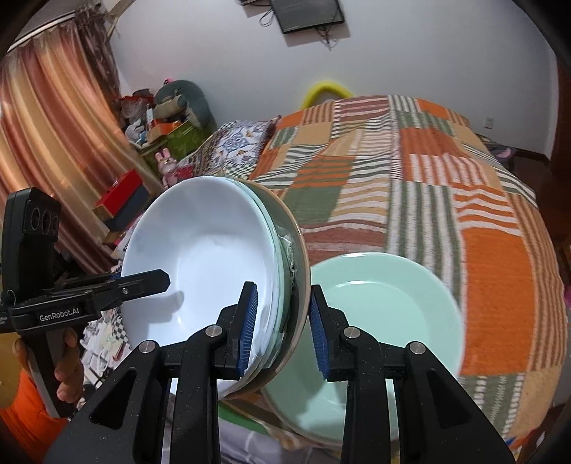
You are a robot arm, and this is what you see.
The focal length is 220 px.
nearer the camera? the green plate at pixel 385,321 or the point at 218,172 The green plate at pixel 385,321.
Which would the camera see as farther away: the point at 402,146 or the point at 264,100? The point at 264,100.
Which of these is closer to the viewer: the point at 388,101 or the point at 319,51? The point at 388,101.
